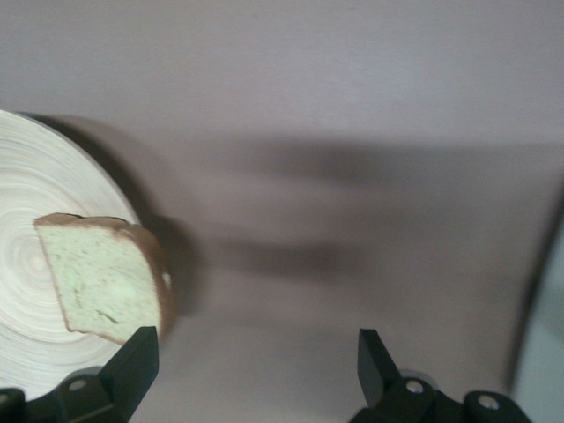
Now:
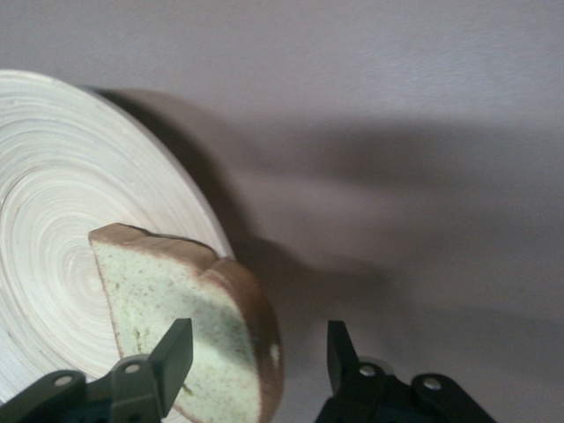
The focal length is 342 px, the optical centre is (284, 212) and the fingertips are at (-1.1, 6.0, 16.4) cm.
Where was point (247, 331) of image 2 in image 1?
[147, 264]
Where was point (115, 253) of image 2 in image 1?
[55, 231]
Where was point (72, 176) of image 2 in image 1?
[18, 180]
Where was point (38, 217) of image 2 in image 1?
out of view
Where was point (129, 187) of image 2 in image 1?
[64, 184]
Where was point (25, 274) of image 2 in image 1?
out of view
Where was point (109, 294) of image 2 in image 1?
[52, 265]
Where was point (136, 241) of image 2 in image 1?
[71, 221]
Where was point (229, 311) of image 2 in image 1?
[135, 253]
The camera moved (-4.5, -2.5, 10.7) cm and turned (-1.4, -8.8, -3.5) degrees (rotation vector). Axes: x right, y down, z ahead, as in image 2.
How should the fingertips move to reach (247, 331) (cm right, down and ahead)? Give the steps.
Match in image 1: (147, 264)
Lens distortion: small
Corrected for the turn = (147, 264) rotated by (1.4, 8.8, 3.5) degrees = (203, 247)
Shift in y = 247 - 331 = -84 px
Pixels from centre = 247 - 212 = 35 px
Depth = (focal length * move down - pixels from centre * move ahead) / shift = (342 * (-2.5) - 35 * 10.7) / (-84) = (-855 - 374.5) / (-84) = -1229.5 / (-84) = 14.6 cm
Right of the camera = (x - centre x) * depth / focal length = (247 - 284) * 14.6 / 342 = -1.6 cm
Down from the camera = (y - centre y) * depth / focal length = (331 - 212) * 14.6 / 342 = 5.1 cm
Offset = (right, down, depth) - fingertips = (-1.6, 5.1, 14.6) - (-1.1, 6.0, 16.4) = (-0.5, -0.9, -1.8) cm
Between the fingers? maybe
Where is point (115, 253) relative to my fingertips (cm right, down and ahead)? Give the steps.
Match in image 1: (55, 231)
Lens distortion: small
Corrected for the turn = (55, 231) rotated by (1.4, 8.8, 3.5) degrees = (124, 210)
Shift in y = 210 - 253 = -43 px
Pixels from centre = 210 - 212 = -2 px
Depth = (focal length * move down - pixels from centre * move ahead) / shift = (342 * (-2.5) - (-2) * 10.7) / (-43) = (-855 - (-21.4)) / (-43) = -833.6 / (-43) = 19.4 cm
Right of the camera = (x - centre x) * depth / focal length = (115 - 284) * 19.4 / 342 = -9.6 cm
Down from the camera = (y - centre y) * depth / focal length = (253 - 212) * 19.4 / 342 = 2.3 cm
Offset = (right, down, depth) - fingertips = (-9.6, 2.3, 19.4) - (-1.1, 6.0, 16.4) = (-8.5, -3.7, 3.0) cm
Between the fingers? no
